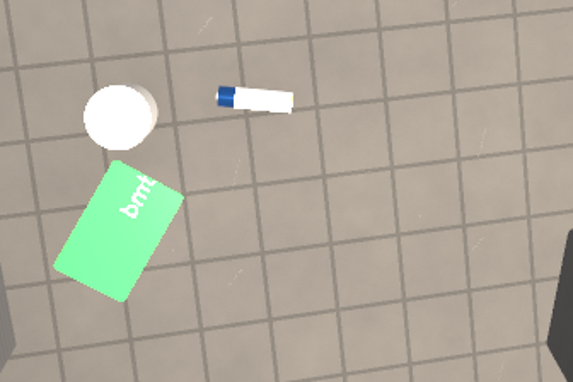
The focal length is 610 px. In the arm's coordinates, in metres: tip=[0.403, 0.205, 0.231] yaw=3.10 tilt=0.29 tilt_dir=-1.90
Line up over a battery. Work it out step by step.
Battery: pixel (254, 99)
Spot straight below the gripper: (244, 115)
Offset right in the image ≈ 0.006 m
Offset up in the image ≈ 0.012 m
Image right, in the arm's axes = (cos(yaw), sin(yaw)) = (cos(3.10), sin(3.10)) = (-0.999, 0.042)
Image up, in the arm's axes = (-sin(yaw), cos(yaw)) = (-0.042, -0.999)
Move = offset right · image right + offset up · image up = 0.006 · (-0.999, 0.042) + 0.012 · (-0.042, -0.999) = (-0.006, -0.012) m
Target = tip + move = (0.403, 0.205) + (-0.006, -0.012) = (0.397, 0.193) m
Distance to move = √((-0.006)² + (-0.012)²) = 0.013 m
Lined up before moving (within 0.02 m)? 0.013 < 0.02, so yes
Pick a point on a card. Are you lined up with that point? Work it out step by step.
Card: pixel (118, 231)
Spot straight below the gripper: (244, 115)
Offset right in the image ≈ -0.087 m
Offset up in the image ≈ -0.079 m
Image right, in the arm's axes = (cos(yaw), sin(yaw)) = (cos(3.10), sin(3.10)) = (-0.999, 0.042)
Image up, in the arm's axes = (-sin(yaw), cos(yaw)) = (-0.042, -0.999)
Move = offset right · image right + offset up · image up = -0.087 · (-0.999, 0.042) + (-0.079) · (-0.042, -0.999) = (0.090, 0.075) m
Target = tip + move = (0.403, 0.205) + (0.090, 0.075) = (0.493, 0.280) m
Distance to move = √(0.090² + 0.075²) = 0.117 m
Lined up (within 0.02 m)? 0.117 ≥ 0.02, so no
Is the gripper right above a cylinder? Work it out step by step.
Cylinder: pixel (120, 116)
Spot straight below the gripper: (244, 115)
Offset right in the image ≈ -0.077 m
Offset up in the image ≈ 0.004 m
Image right, in the arm's axes = (cos(yaw), sin(yaw)) = (cos(3.10), sin(3.10)) = (-0.999, 0.042)
Image up, in the arm's axes = (-sin(yaw), cos(yaw)) = (-0.042, -0.999)
Move = offset right · image right + offset up · image up = -0.077 · (-0.999, 0.042) + 0.004 · (-0.042, -0.999) = (0.077, -0.007) m
Target = tip + move = (0.403, 0.205) + (0.077, -0.007) = (0.480, 0.198) m
Distance to move = √(0.077² + (-0.007)²) = 0.077 m
Lined up (within 0.02 m)? 0.077 ≥ 0.02, so no
